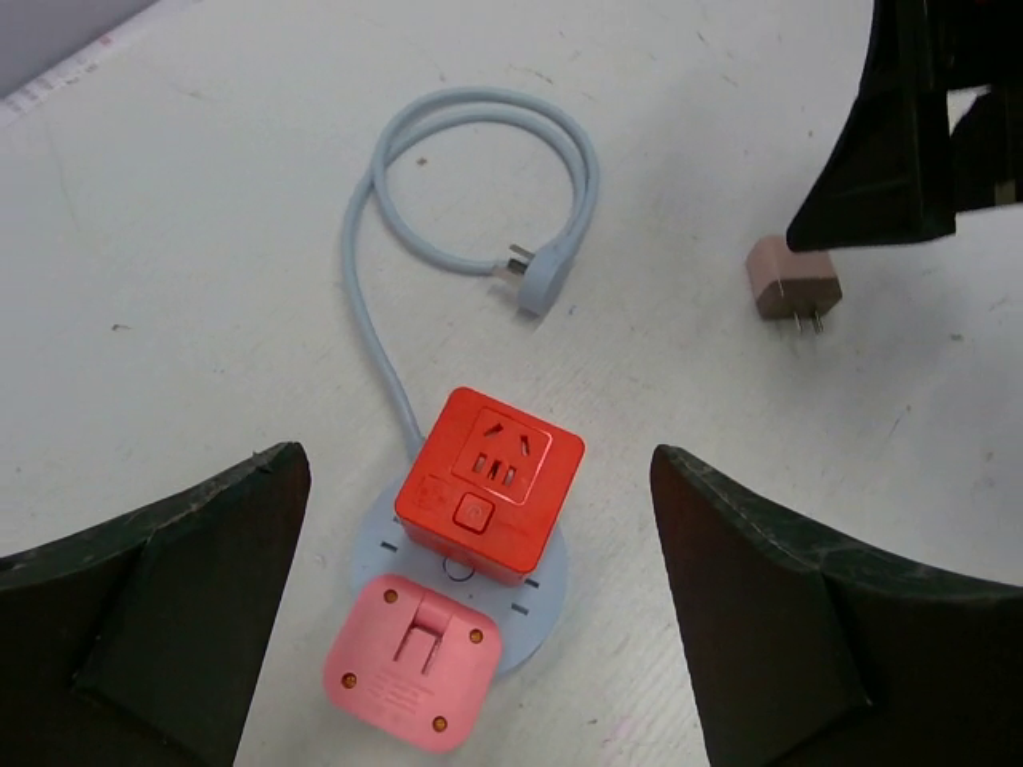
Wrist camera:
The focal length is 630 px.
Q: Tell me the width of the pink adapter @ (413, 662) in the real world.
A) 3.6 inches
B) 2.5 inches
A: B)
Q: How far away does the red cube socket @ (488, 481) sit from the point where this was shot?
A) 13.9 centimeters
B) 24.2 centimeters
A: B)
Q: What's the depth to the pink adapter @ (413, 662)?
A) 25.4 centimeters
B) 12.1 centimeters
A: A)
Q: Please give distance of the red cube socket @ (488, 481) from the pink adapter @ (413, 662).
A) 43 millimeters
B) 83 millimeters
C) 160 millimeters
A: B)
